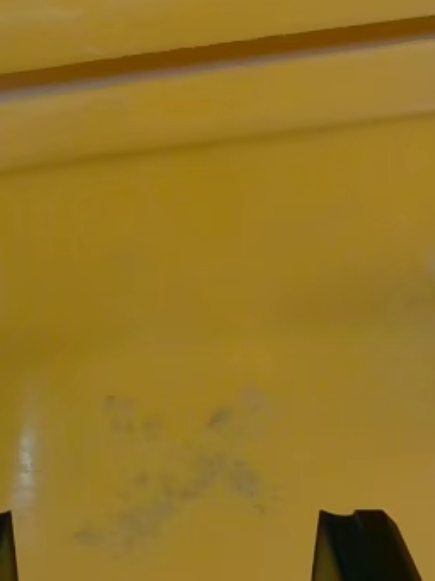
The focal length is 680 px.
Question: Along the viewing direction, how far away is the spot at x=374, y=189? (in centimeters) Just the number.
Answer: 21

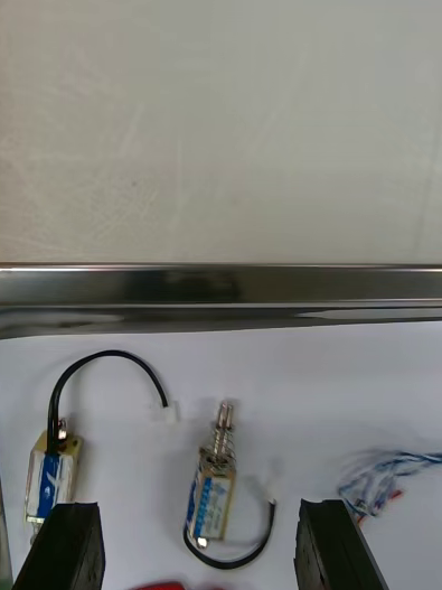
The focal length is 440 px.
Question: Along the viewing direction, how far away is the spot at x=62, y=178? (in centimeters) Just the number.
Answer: 15

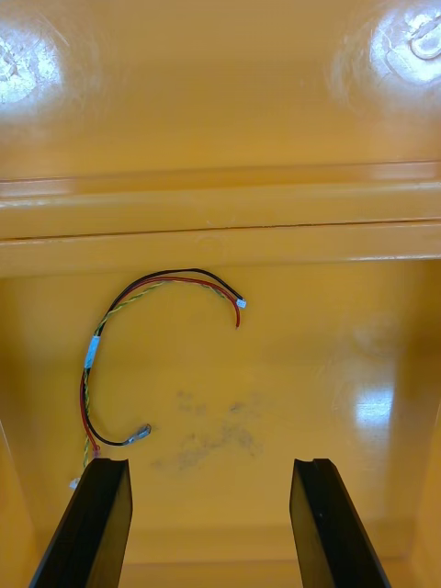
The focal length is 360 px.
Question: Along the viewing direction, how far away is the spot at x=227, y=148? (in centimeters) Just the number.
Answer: 19

